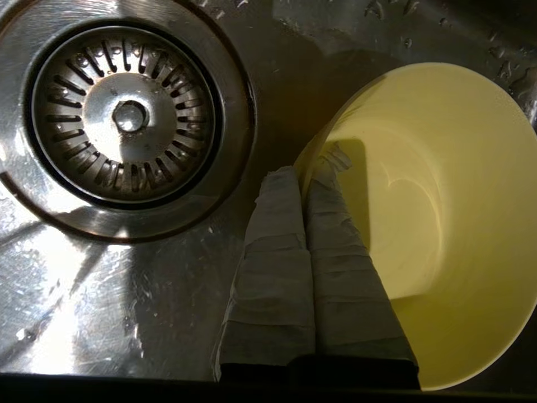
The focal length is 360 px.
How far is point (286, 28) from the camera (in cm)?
19.0
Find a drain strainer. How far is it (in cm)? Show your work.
Location: (124, 107)
Endpoints: (32, 115), (215, 115)
Apparent size = 215 − 32 = 183 px
Physical size ≈ 8.8 cm
Distance = focal length × physical size ÷ apparent size = 360 × 8.8 ÷ 183 = 17.3 cm
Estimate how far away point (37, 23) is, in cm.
16.1
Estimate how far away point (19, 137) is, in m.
0.173
